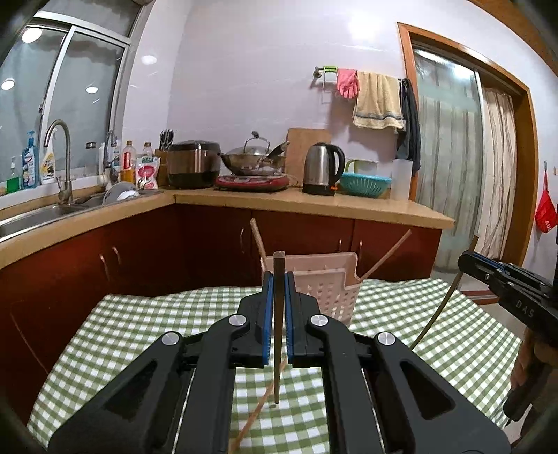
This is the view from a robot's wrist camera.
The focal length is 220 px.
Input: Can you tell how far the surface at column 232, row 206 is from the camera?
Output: In this image, the depth of the surface at column 232, row 206 is roughly 77.4 cm.
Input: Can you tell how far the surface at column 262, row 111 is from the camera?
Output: In this image, the depth of the surface at column 262, row 111 is roughly 120.3 cm.
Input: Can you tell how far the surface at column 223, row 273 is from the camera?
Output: In this image, the depth of the surface at column 223, row 273 is roughly 87.4 cm.
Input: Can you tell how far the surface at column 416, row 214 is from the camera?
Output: In this image, the depth of the surface at column 416, row 214 is roughly 65.7 cm.
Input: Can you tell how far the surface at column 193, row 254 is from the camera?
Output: In this image, the depth of the surface at column 193, row 254 is roughly 88.8 cm.
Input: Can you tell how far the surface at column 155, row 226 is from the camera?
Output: In this image, the depth of the surface at column 155, row 226 is roughly 73.2 cm.
